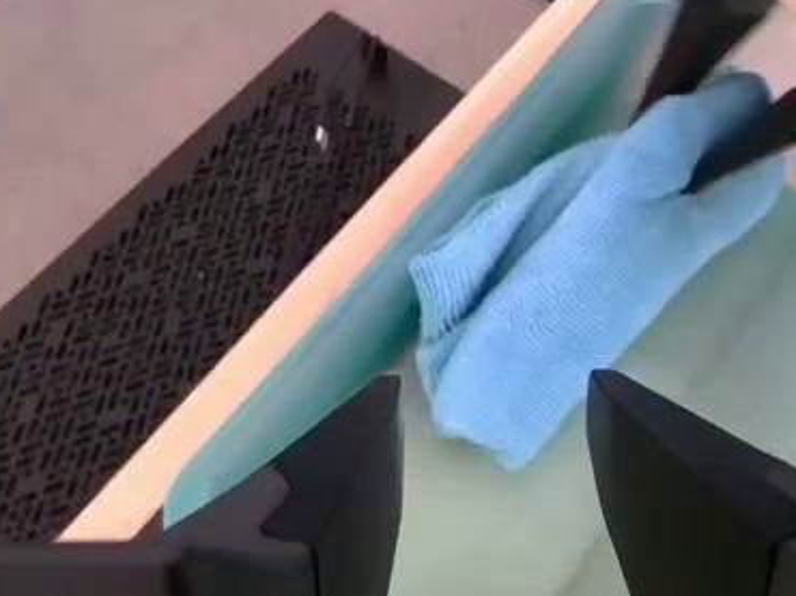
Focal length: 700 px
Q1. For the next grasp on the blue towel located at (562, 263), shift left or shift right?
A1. Right.

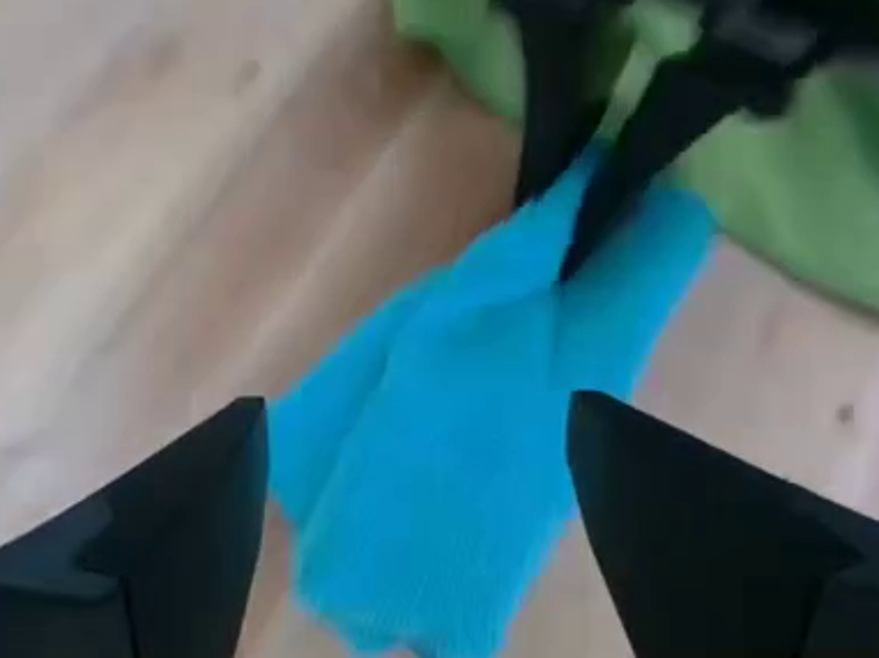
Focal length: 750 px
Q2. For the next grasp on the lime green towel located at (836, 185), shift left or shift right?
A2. Right.

